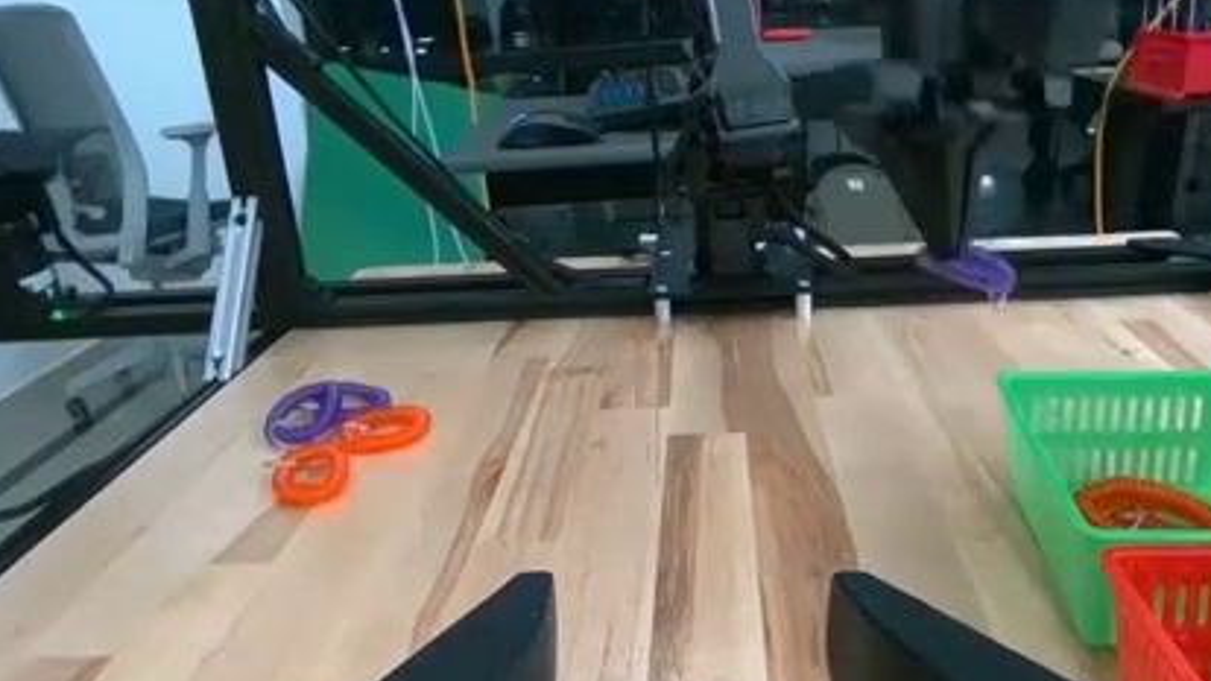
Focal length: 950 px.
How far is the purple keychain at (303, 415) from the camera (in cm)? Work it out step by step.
Physical size ≈ 7.3 cm
Edges: (265, 435), (364, 385)
Size in the image = √((364 - 265)² + (435 - 385)²) = 111 px
Distance = focal length · physical size / size in the image = 950 · 7.3 / 111 = 62.5 cm
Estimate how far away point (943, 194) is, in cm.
49.7
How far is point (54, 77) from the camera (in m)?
2.536
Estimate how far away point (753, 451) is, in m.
0.519
